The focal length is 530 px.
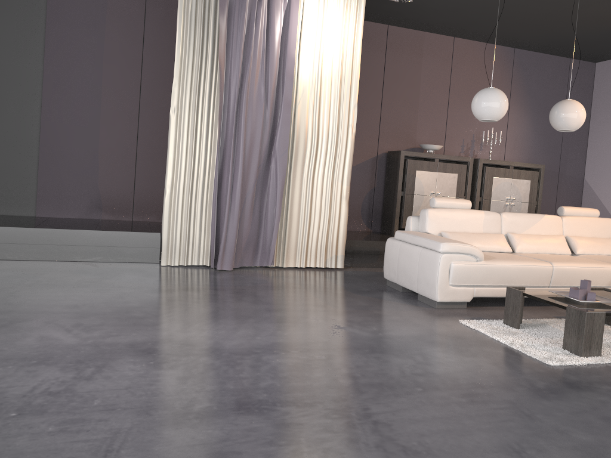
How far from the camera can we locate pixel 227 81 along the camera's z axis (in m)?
5.01

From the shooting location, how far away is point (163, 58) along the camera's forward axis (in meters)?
6.02

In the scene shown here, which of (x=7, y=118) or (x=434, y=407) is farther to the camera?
(x=7, y=118)

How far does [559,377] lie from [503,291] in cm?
155

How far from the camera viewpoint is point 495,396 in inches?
96.7

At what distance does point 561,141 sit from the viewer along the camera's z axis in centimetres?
785

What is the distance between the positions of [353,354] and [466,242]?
87.4 inches

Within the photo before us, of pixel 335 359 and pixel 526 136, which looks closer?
pixel 335 359

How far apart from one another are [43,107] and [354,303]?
3.98m

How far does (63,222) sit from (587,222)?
17.5ft

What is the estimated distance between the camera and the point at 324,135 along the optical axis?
17.9 feet

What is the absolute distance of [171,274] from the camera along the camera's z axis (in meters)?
4.70

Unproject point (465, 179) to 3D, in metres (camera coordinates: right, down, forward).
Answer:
(2.08, -0.31, 6.90)

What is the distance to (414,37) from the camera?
698 cm

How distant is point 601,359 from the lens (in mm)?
3109

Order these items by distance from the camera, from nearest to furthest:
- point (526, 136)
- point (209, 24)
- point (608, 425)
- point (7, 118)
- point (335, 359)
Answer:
1. point (608, 425)
2. point (335, 359)
3. point (209, 24)
4. point (7, 118)
5. point (526, 136)

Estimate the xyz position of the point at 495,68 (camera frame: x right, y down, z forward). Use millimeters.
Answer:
(2663, -1888, 7407)

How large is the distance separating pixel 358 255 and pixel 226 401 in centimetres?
378

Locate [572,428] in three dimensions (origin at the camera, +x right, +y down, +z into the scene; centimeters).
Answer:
(110, 93, 218)

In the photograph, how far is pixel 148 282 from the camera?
4.30 m

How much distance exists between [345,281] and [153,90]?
10.1 ft

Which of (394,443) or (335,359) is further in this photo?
(335,359)

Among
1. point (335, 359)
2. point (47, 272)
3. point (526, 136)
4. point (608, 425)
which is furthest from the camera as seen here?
point (526, 136)
